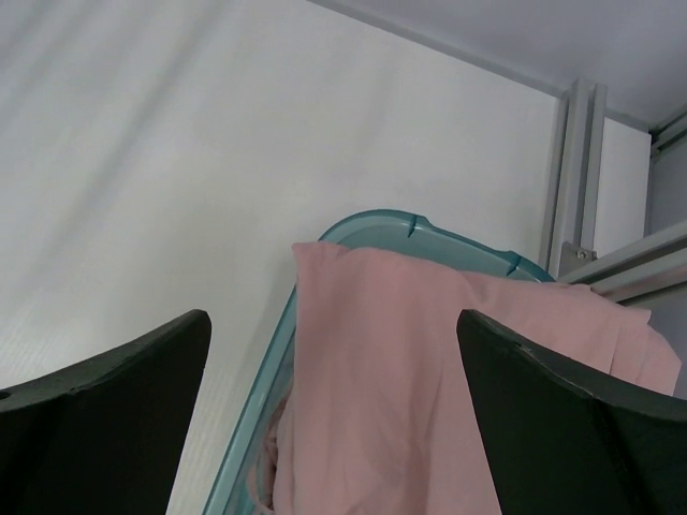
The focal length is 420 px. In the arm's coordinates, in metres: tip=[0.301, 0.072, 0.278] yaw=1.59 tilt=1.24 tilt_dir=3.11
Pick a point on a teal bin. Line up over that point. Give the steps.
Teal bin: at (406, 233)
Going straight down, the gripper lands at: (304, 369)
Error right in the picture ≈ 0.088 m
Error up in the picture ≈ 0.124 m
Picture right, in the arm's axes = (cos(yaw), sin(yaw)) = (cos(1.59), sin(1.59)) = (-0.019, 1.000)
Picture up, in the arm's axes = (-sin(yaw), cos(yaw)) = (-1.000, -0.019)
Move = error right × picture right + error up × picture up = 0.088 × (-0.019, 1.000) + 0.124 × (-1.000, -0.019) = (-0.126, 0.086) m
New position = tip + move = (0.301, 0.072) + (-0.126, 0.086) = (0.175, 0.158) m
Distance to move = √((-0.126)² + 0.086²) = 0.153 m
Lined up already (within 0.02 m)? 0.153 ≥ 0.02, so no
